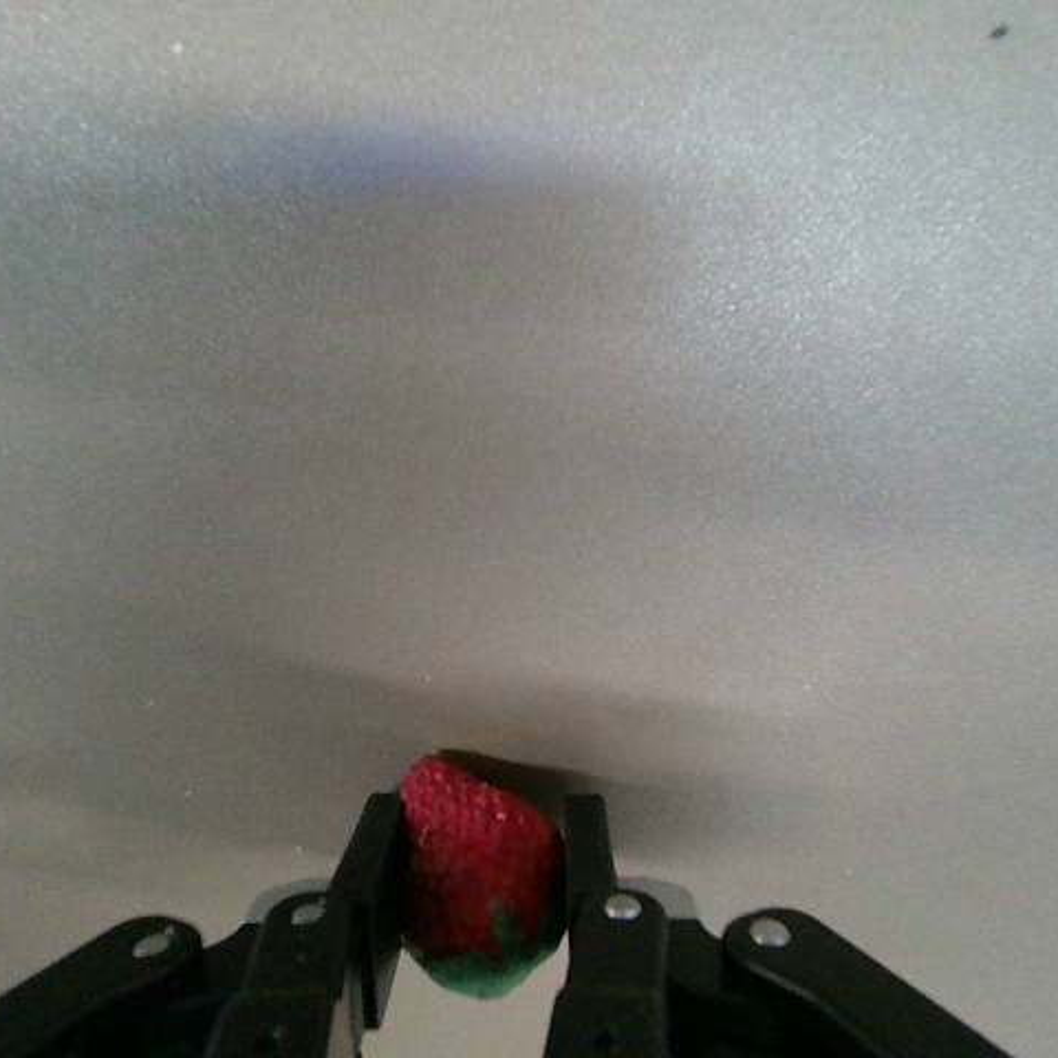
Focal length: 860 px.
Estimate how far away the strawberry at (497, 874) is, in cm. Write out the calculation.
Real span ≈ 2.4 cm
Edge pixels: (411, 877), (561, 872)
Span in pixels = √((561 - 411)² + (877 - 872)²) = 150 px
Distance = focal length · real span / span in pixels = 860 · 2.4 / 150 = 13.8 cm
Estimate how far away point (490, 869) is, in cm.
13.3
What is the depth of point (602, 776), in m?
0.155
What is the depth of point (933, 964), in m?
0.166
